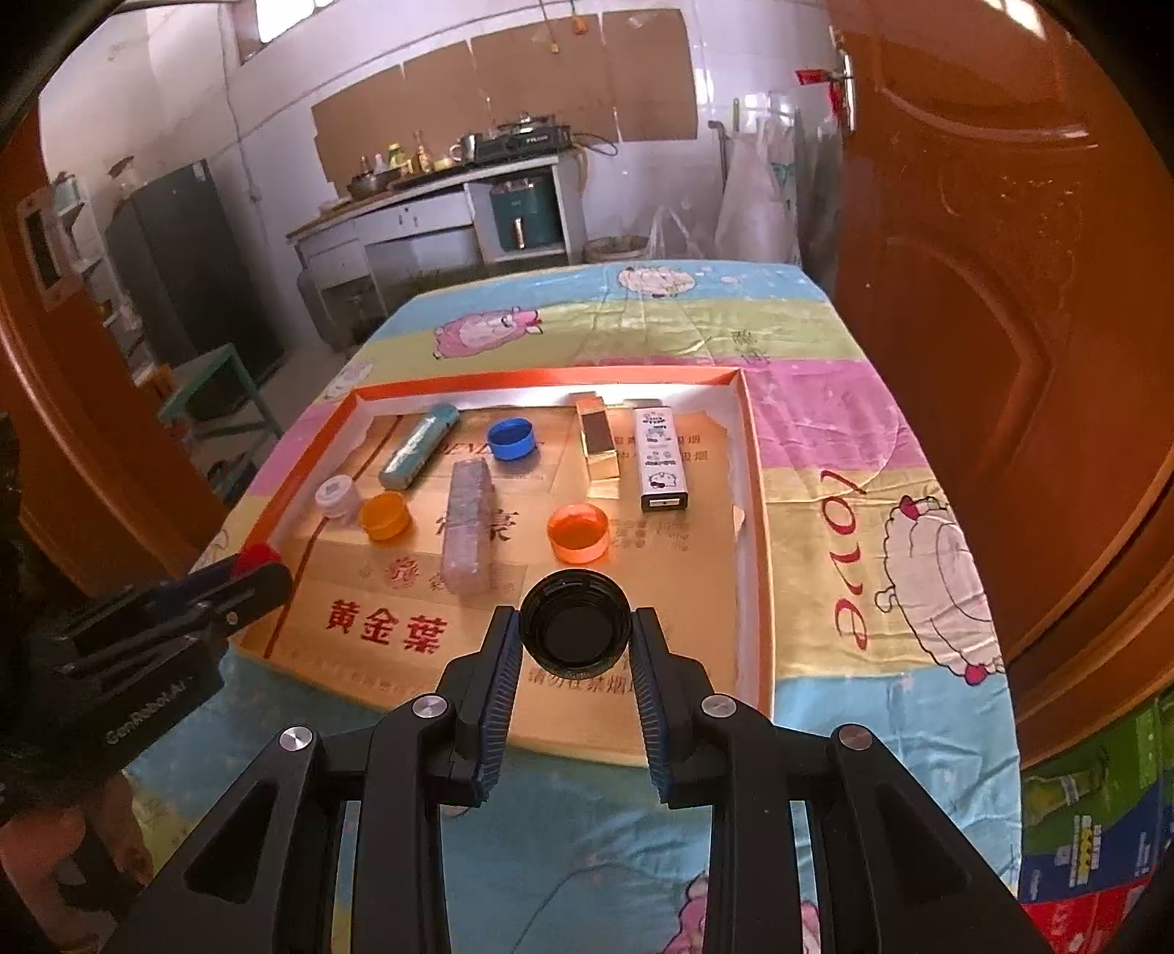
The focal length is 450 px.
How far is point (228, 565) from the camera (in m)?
0.160
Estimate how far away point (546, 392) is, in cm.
30.5
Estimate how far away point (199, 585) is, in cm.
14.4
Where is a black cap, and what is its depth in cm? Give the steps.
Location: (577, 624)
Endpoints: (576, 569), (576, 680)
Apparent size = 680 − 569 = 111 px
True size ≈ 3.1 cm
Distance = focal length × true size ÷ apparent size = 450 × 3.1 ÷ 111 = 12.6 cm
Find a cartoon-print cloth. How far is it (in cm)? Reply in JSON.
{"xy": [843, 439], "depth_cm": 25.8}
